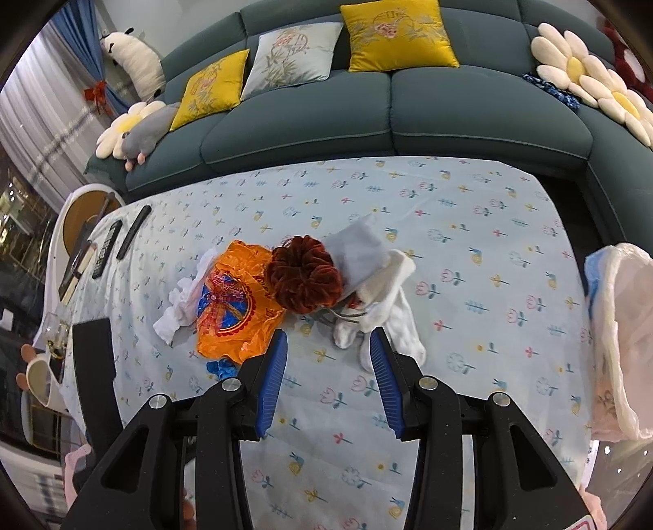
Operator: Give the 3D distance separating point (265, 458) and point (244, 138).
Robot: Best guess: 87.1 cm.
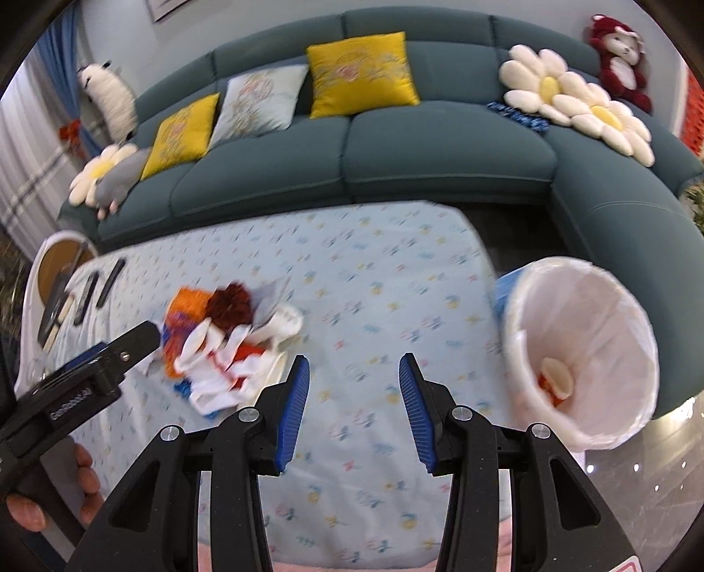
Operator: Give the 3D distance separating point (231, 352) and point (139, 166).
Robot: Best guess: 141.0 cm.
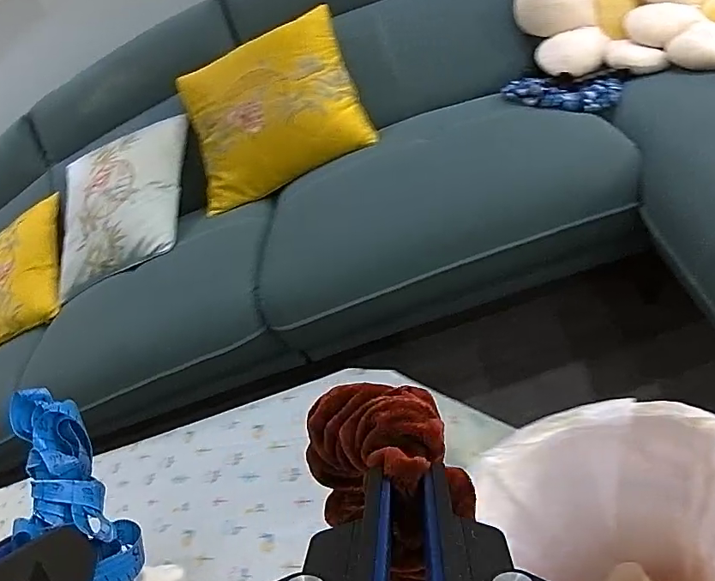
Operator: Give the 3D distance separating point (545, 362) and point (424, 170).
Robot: Best guess: 44.8 cm.
